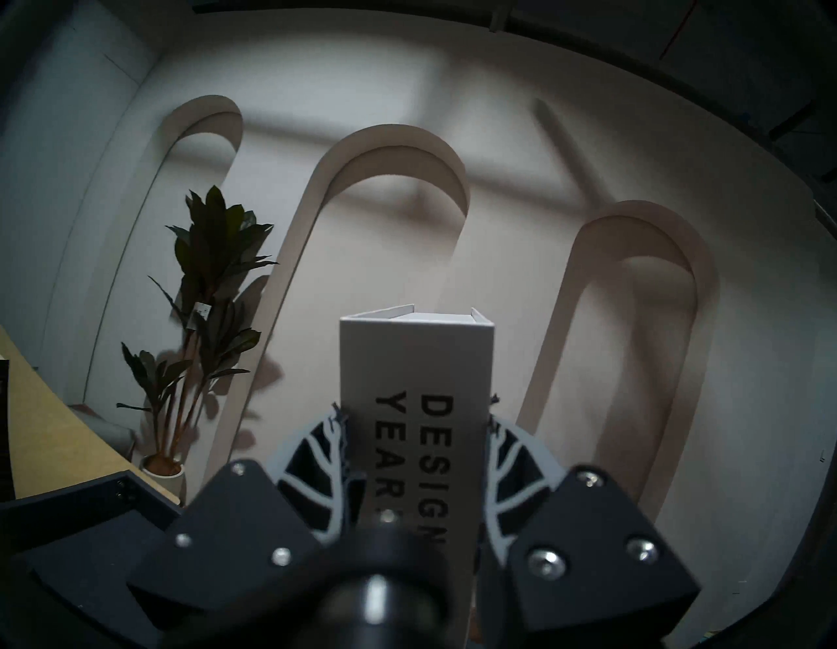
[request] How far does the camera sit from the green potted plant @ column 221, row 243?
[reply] around 1.272 m
